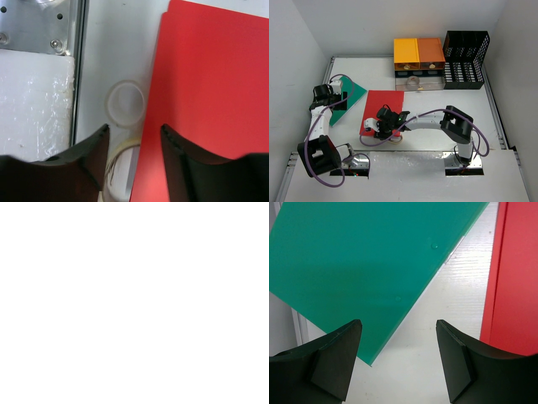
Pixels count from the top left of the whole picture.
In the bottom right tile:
**With respect to the gripper, is the green sheet at (x=361, y=261) located on the left or on the right?**
Left.

**Where does the red sheet at (x=515, y=278) sit laterally compared with the fingertips, in mm? Roughly is fine. Say it as you would aloud.**
Right: one hundred fifty-nine millimetres.

**How far forward, along the gripper's axis, is the red sheet at (x=515, y=278) from the tips of the jaws, in mm? Roughly is fine. Say it as you would aloud.**
Eighty-nine millimetres.

**Measured only along the gripper's pointing direction, how far away from the fingertips is the green sheet at (x=361, y=261), in mm? Roughly is fine. Say it as you would aloud.**
One hundred twelve millimetres.

